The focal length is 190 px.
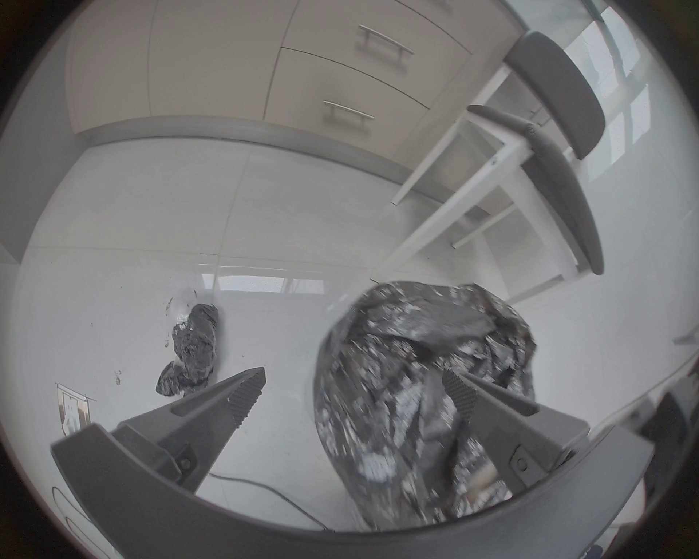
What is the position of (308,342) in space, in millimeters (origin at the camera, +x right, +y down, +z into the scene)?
(-83, 125, 361)

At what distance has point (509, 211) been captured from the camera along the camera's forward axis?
0.54m

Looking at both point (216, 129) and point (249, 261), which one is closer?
point (249, 261)

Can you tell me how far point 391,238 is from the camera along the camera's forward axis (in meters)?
0.59

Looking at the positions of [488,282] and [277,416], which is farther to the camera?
[488,282]

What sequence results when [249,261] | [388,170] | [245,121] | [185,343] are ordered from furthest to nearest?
[388,170] > [245,121] > [249,261] > [185,343]

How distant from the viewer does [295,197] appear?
496 millimetres

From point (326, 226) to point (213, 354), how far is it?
397 millimetres

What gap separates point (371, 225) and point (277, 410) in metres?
0.54

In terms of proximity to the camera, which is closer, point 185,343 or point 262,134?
point 185,343

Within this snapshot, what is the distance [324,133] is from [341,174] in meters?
0.16

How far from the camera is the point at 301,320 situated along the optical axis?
374mm

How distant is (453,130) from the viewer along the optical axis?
1.313 ft

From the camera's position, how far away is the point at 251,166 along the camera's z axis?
0.48 metres

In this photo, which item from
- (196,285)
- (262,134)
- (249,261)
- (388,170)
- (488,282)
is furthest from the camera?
(488,282)

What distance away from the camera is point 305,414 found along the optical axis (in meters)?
0.30

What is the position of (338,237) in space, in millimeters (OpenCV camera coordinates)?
(-31, -116, 503)

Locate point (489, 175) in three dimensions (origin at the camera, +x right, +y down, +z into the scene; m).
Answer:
(0.196, -0.146, 0.205)

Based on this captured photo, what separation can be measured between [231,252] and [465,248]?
3.014ft

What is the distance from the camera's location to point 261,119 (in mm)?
417

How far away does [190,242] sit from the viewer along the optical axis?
0.33 meters

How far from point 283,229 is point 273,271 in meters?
0.12

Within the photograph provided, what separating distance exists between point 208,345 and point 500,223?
4.481 ft
